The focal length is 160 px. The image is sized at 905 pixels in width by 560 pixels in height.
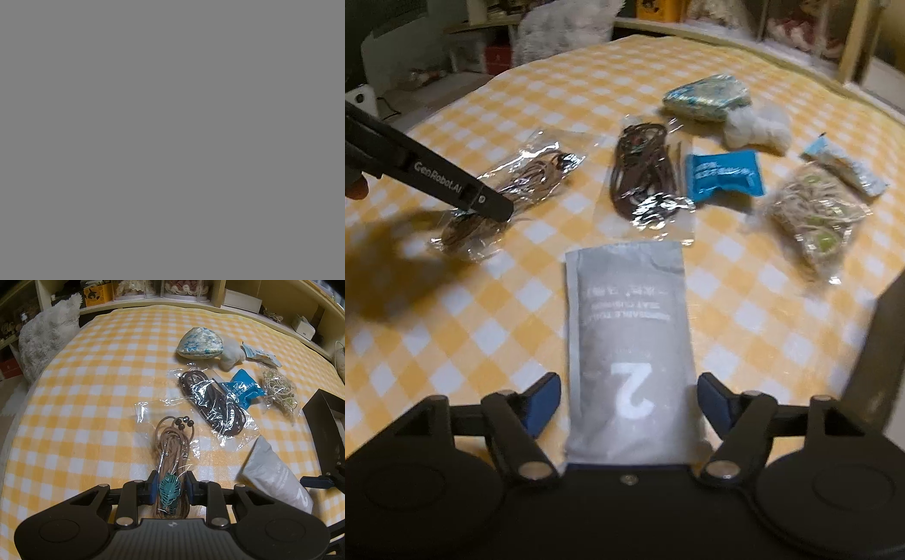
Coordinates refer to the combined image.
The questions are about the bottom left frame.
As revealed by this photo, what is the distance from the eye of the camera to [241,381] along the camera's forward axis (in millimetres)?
239

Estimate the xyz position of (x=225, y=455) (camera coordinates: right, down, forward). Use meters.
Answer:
(0.069, 0.024, 0.197)

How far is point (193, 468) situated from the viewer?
0.18m

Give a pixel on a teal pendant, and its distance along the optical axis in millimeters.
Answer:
(170, 488), 141 millimeters

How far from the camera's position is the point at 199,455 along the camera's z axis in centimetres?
19.3

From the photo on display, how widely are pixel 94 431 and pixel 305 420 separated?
382 mm

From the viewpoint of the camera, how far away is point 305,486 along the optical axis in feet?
0.58

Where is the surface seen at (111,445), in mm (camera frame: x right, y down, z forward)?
(-73, 10, 185)

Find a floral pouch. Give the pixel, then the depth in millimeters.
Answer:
[198, 345], 240 millimeters

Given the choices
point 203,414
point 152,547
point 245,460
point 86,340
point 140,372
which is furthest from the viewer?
point 86,340

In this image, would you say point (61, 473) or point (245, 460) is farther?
point (245, 460)

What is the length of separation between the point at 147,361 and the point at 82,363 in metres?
0.12

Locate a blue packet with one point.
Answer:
[244,390]

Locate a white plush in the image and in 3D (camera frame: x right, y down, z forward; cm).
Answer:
(231, 355), at (10.5, -14.6, 24.7)

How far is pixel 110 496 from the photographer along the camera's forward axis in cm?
9.0

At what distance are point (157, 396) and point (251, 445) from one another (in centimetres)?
15.2

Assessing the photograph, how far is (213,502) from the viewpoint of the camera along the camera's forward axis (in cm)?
7.8

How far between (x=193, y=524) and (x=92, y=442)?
0.17m

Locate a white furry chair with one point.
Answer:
(45, 334)

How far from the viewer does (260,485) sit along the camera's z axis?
6.53 inches

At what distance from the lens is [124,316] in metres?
0.35

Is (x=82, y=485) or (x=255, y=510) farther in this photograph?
(x=82, y=485)
